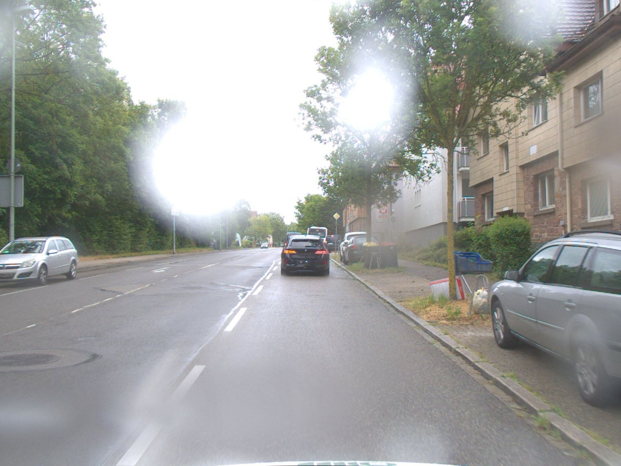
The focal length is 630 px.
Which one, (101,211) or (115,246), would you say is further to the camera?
(115,246)

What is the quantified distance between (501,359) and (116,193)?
4415 centimetres

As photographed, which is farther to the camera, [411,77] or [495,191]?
[495,191]

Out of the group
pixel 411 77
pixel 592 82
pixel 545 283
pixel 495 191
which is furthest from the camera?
pixel 495 191

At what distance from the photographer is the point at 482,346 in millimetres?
8483

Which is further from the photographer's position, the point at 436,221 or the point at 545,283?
the point at 436,221

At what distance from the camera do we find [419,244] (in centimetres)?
4118

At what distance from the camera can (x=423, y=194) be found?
39796mm

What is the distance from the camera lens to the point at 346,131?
2799 centimetres

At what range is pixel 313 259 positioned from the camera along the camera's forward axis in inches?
917

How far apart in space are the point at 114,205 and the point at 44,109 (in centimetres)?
1085

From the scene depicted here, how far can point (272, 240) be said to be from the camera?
76.5 feet

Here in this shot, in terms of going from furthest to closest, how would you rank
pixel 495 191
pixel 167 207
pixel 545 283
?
pixel 167 207
pixel 495 191
pixel 545 283

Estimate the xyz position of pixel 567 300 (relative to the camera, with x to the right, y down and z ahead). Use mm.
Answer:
(2523, 634, 6147)

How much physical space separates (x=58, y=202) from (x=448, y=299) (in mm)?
28850

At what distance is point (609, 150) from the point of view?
641 inches

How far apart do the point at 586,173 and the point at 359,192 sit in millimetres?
11483

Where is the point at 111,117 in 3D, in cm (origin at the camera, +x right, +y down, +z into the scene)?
(-1490, -827, 4701)

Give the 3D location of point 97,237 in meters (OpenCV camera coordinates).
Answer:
(-15.72, 0.34, 46.37)

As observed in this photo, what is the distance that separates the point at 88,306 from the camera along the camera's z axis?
13.4 metres

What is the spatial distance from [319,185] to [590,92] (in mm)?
26056

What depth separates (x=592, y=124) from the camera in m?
17.2

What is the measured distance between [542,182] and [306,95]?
37.8ft
